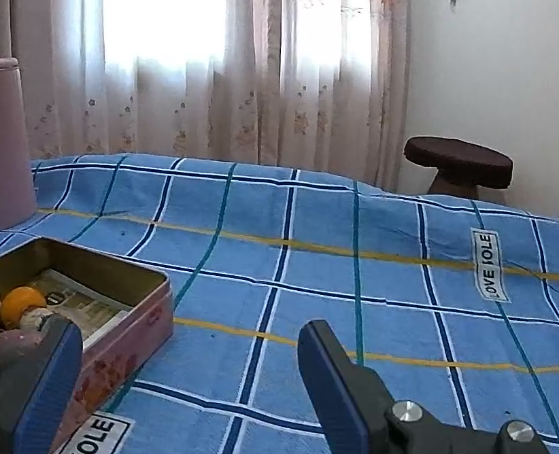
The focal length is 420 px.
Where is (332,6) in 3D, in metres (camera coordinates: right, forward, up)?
(0.297, 1.795, 1.038)

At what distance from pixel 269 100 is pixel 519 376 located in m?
1.479

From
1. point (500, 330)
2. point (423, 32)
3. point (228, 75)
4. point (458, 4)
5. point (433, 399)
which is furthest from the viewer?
point (423, 32)

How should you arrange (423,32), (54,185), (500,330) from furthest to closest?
(423,32), (54,185), (500,330)

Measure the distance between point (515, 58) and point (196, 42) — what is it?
6.055ft

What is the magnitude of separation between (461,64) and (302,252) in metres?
2.304

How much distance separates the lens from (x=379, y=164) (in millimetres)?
2410

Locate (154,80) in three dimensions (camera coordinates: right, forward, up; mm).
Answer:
(-390, 1252, 478)

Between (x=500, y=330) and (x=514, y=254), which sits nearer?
(x=500, y=330)

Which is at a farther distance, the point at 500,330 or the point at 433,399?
the point at 500,330

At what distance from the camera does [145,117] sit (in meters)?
1.277

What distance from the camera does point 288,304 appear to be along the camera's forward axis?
35.4 centimetres

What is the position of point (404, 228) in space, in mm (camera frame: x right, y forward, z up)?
(138, 446, -2)

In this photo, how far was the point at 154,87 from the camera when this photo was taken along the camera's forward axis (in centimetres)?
125.9

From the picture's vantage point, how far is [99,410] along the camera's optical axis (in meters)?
0.222

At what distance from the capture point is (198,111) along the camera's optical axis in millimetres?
1382

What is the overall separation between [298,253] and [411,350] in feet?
0.558

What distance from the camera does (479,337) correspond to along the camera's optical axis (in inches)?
12.83

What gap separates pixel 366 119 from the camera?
214.0 cm

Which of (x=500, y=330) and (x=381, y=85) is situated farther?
(x=381, y=85)

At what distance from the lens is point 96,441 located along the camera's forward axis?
0.199 metres

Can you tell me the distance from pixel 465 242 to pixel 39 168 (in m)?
0.580

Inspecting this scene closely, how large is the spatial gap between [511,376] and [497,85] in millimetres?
2345
